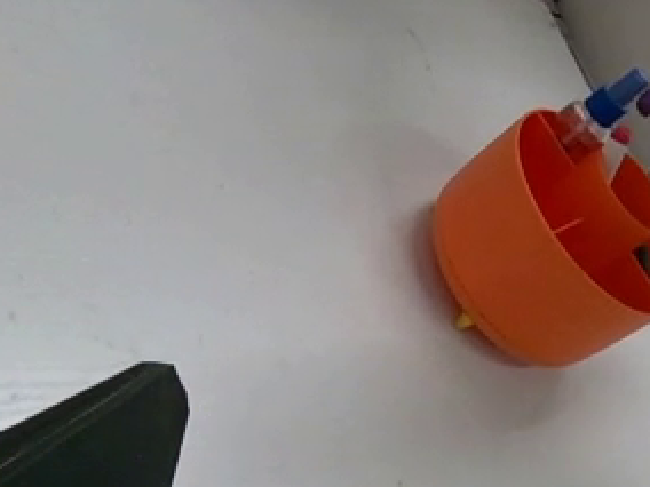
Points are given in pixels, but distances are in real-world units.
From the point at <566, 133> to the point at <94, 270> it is 0.284 meters.
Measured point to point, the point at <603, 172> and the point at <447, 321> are 0.128 meters apart.
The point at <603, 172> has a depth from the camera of 0.507 meters.
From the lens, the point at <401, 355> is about 0.492 meters away.
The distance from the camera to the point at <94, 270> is 0.403 meters.
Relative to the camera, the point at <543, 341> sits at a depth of 0.503 meters.
